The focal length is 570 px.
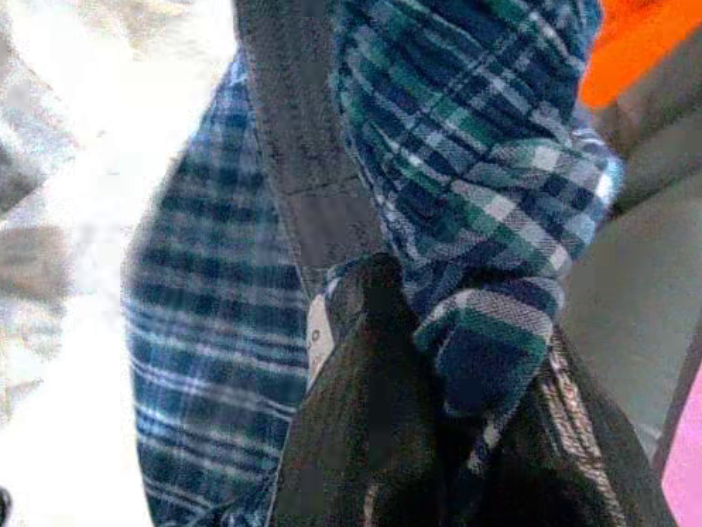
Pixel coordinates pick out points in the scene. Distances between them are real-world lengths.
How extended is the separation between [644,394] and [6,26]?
0.916 meters

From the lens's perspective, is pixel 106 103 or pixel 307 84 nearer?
pixel 307 84

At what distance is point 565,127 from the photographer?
2.79 inches

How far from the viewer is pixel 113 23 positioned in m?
0.865

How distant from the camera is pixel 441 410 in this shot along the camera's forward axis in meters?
0.064

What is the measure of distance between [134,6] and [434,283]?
3.151 feet

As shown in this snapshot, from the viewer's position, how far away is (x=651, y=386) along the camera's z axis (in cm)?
49.1

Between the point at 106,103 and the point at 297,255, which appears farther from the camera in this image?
the point at 106,103

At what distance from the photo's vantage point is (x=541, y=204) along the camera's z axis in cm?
6.6

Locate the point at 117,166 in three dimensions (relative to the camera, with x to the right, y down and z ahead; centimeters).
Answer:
(-31.8, -13.4, 80.9)

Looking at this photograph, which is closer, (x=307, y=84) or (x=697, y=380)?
(x=307, y=84)

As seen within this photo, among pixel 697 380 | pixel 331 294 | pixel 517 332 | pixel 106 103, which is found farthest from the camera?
pixel 106 103

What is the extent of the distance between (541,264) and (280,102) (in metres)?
0.069

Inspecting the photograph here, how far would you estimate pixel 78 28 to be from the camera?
0.848m

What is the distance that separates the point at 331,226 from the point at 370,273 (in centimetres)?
4.1

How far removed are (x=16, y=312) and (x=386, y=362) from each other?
0.775 m

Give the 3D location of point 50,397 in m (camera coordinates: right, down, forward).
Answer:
(-0.356, 0.159, 0.707)

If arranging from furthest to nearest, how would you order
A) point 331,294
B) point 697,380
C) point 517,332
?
point 697,380 → point 331,294 → point 517,332

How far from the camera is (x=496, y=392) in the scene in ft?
0.199

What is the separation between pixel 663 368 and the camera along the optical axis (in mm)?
497

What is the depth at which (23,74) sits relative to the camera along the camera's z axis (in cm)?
80.8

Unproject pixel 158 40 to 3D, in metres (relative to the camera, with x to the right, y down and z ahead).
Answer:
(-0.287, -0.335, 0.878)

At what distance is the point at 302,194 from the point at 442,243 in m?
0.055
